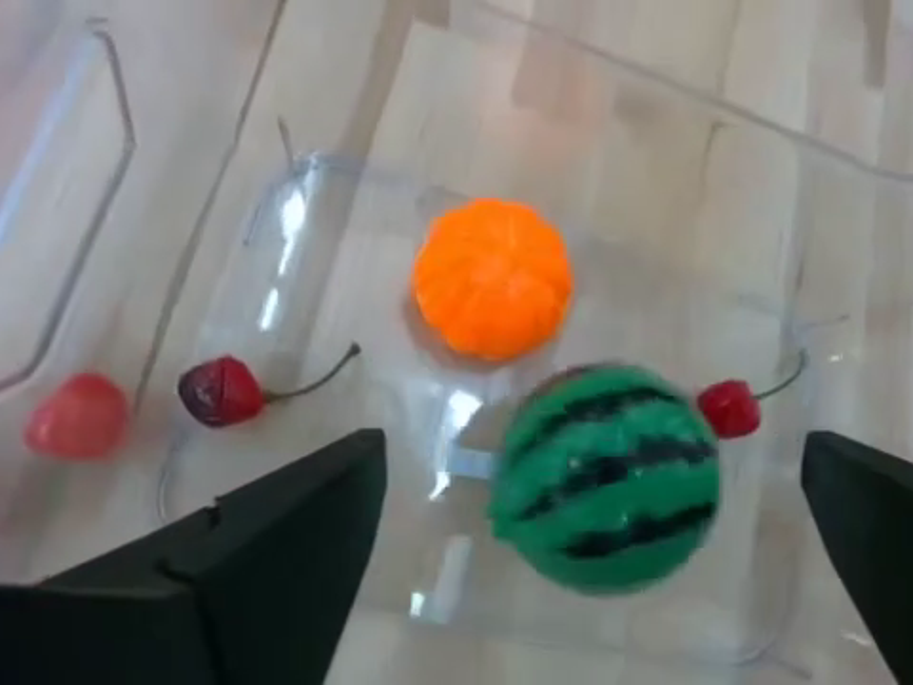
Hey, how wide's the striped melon near (607, 472) in centimeters? Use a full sentence. -> A grasp on the striped melon near (607, 472) requires a jaw opening of about 6.4 cm.
How far does the camera sit from the striped melon near (607, 472) in centimeters? Use a full sentence. -> The striped melon near (607, 472) lies at roughly 16.3 cm from the camera.
